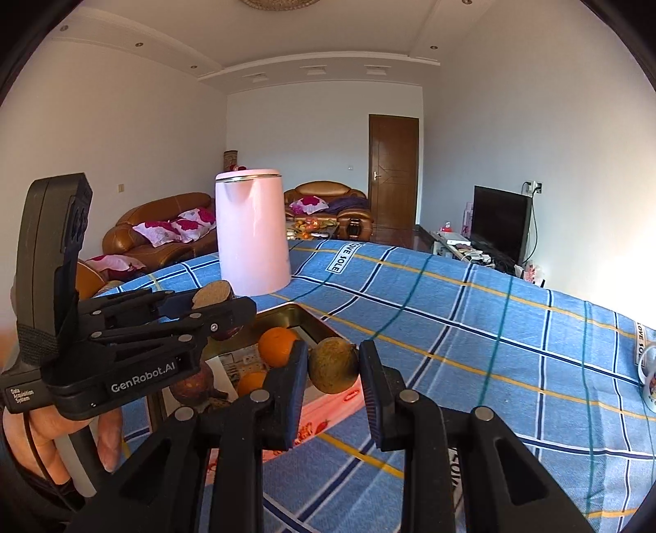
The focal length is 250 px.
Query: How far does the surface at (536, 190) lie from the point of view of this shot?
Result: 112.9 cm.
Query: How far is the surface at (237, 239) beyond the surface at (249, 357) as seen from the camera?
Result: 11.6 cm.
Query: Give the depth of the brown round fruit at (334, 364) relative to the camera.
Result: 11.2 cm.
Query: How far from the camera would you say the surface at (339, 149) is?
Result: 384.7 cm.
